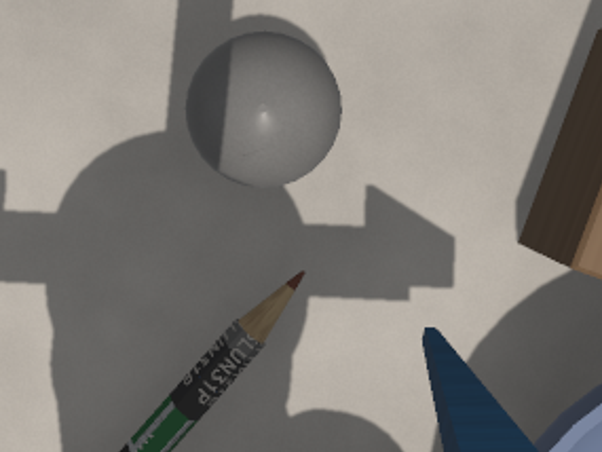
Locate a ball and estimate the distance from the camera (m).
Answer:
[262, 108], 0.178 m

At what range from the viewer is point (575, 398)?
0.762 feet

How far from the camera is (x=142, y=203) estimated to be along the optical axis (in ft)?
0.721

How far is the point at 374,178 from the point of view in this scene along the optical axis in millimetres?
222

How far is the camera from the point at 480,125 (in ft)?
0.726

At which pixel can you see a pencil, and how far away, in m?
(151, 444), 0.218 m

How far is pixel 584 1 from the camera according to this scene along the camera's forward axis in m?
0.218
